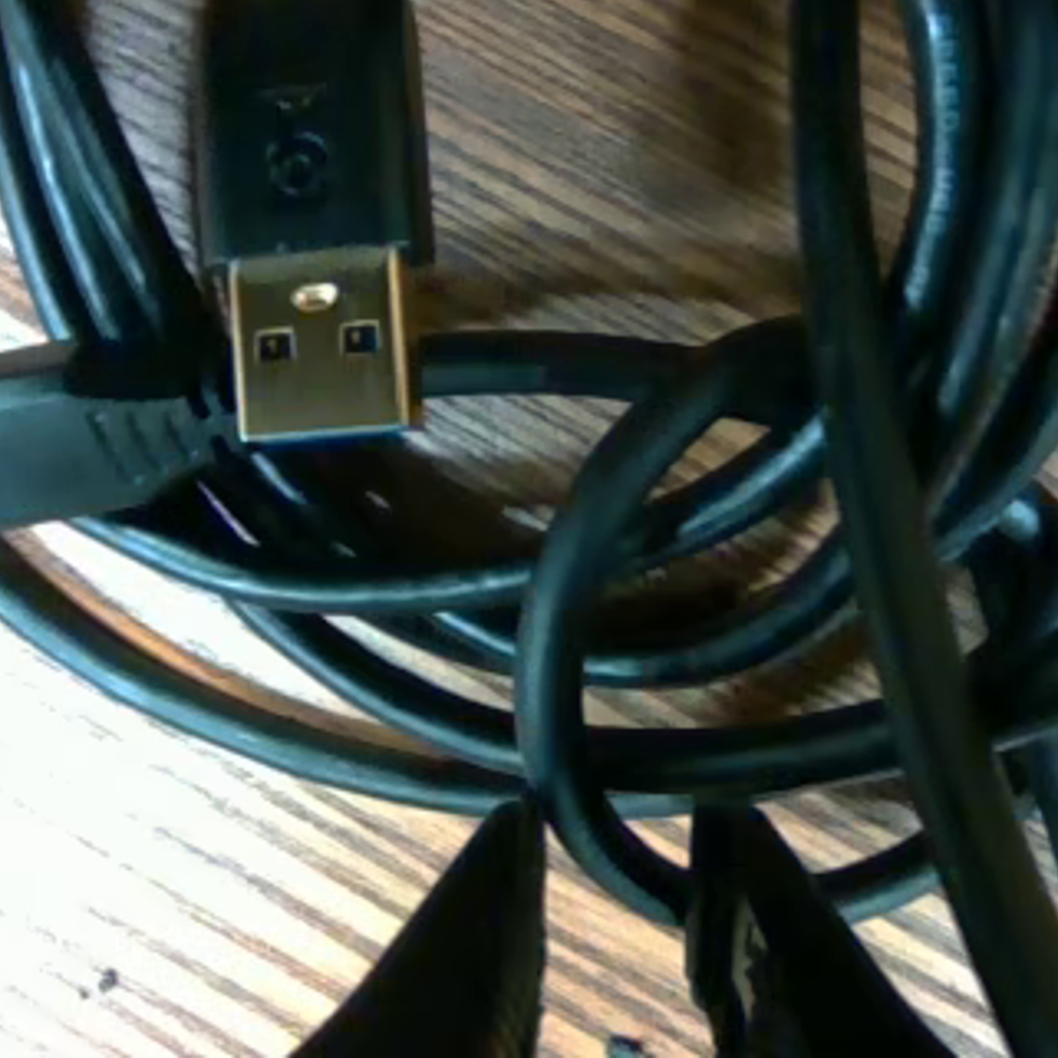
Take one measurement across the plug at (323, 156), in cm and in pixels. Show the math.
Actual size ≈ 2.0 cm
Endpoints: (199, 156), (426, 156)
Apparent size = 426 - 199 = 227 px
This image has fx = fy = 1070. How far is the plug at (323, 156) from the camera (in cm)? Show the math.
Depth = focal length × actual size / apparent size = 1070 × 2.0 / 227 = 9.4 cm
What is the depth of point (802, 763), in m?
0.103
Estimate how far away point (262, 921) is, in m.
0.135
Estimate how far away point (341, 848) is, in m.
0.130
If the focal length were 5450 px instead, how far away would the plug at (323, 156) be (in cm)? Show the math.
Depth = focal length × actual size / apparent size = 5450 × 2.0 / 227 = 48.0 cm
